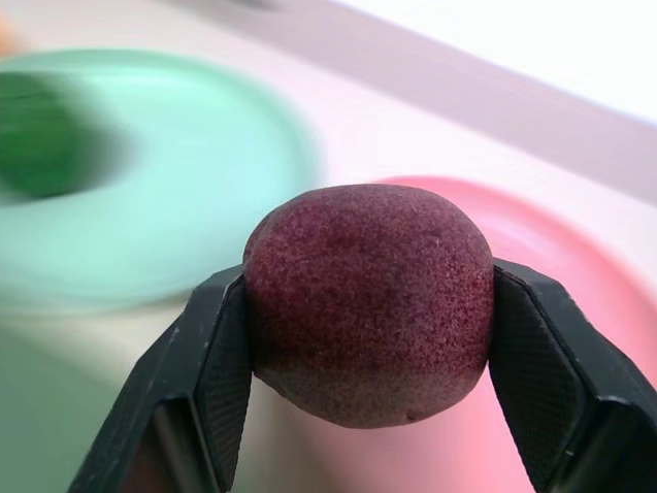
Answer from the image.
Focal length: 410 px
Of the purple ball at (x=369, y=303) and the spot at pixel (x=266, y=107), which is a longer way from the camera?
spot at pixel (x=266, y=107)
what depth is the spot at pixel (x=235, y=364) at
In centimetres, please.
8
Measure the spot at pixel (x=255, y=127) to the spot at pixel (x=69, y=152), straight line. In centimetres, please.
11
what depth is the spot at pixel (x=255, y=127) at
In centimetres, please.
26
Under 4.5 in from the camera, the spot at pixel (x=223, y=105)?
no
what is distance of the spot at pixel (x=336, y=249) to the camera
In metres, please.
0.08
